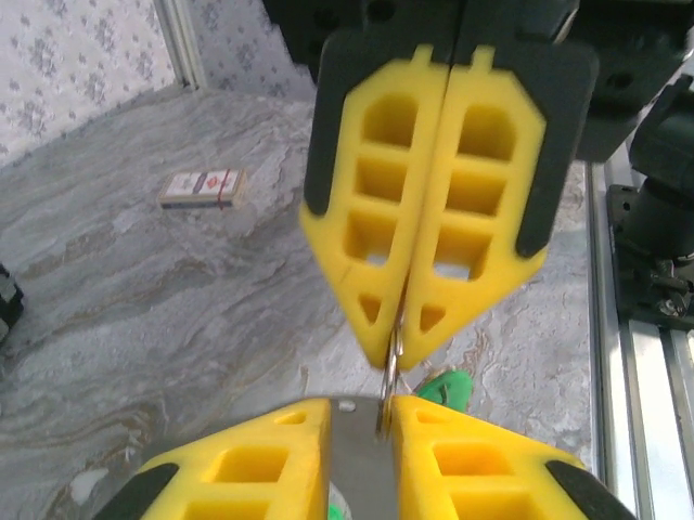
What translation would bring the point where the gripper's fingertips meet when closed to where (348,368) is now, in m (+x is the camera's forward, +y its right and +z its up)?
(0.224, -0.004, -0.046)

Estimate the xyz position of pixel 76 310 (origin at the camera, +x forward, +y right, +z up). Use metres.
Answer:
(0.368, -0.241, -0.043)

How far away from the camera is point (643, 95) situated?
107 millimetres

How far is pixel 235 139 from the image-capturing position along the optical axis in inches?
23.61

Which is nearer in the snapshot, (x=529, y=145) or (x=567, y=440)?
(x=529, y=145)

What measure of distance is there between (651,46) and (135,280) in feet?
1.34

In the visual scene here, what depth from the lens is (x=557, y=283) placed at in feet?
1.24

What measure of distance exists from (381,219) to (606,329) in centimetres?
32.6

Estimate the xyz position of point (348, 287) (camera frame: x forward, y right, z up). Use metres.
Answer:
(0.090, -0.001, -0.006)

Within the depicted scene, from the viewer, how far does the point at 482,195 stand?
8.6 cm

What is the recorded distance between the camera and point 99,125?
0.65 m

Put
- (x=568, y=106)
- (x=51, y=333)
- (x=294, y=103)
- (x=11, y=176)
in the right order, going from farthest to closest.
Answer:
(x=294, y=103)
(x=11, y=176)
(x=51, y=333)
(x=568, y=106)

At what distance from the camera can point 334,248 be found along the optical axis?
0.09 meters

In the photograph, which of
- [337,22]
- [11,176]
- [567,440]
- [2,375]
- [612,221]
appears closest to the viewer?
[337,22]

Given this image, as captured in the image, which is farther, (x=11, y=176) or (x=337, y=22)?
(x=11, y=176)

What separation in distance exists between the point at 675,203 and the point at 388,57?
1.204ft

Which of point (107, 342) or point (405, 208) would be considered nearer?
point (405, 208)

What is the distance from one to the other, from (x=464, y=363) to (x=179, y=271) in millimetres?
270

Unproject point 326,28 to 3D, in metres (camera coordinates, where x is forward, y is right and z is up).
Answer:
(0.105, -0.006, 0.058)

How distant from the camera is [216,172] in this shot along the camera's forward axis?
497 mm

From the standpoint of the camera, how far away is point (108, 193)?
0.51 metres

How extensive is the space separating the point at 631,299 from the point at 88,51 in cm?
79.3

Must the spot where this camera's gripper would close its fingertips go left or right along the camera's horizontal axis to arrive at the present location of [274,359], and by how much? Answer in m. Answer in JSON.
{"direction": "left", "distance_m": 0.061}

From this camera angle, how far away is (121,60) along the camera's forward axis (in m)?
0.71

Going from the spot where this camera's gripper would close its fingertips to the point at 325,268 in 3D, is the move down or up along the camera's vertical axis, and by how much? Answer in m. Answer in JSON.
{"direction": "up", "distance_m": 0.033}

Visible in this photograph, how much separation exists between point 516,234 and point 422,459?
4.5 cm

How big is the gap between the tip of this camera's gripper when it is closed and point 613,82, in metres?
0.10
